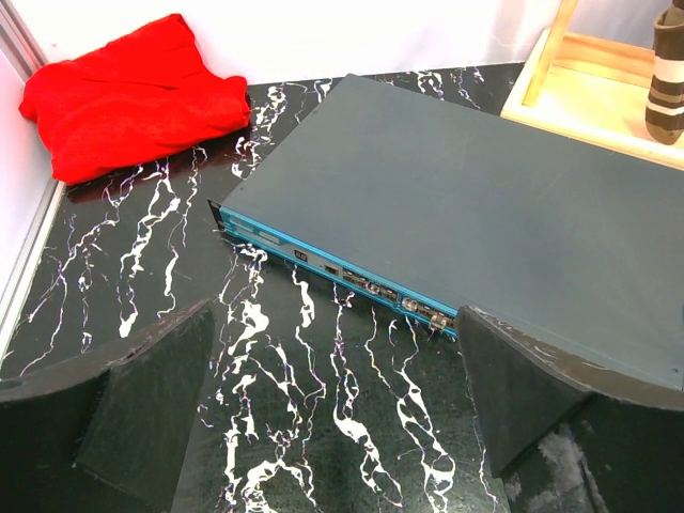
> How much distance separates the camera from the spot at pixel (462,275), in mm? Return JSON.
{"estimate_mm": 383}
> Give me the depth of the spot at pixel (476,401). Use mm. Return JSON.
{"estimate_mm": 132}
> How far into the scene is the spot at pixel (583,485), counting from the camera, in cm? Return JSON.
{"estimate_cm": 7.5}
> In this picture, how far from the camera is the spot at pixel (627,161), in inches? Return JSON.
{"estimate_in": 18.4}
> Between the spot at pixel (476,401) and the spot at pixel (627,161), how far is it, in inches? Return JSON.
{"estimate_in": 18.3}
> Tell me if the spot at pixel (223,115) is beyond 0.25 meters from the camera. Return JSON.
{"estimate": true}
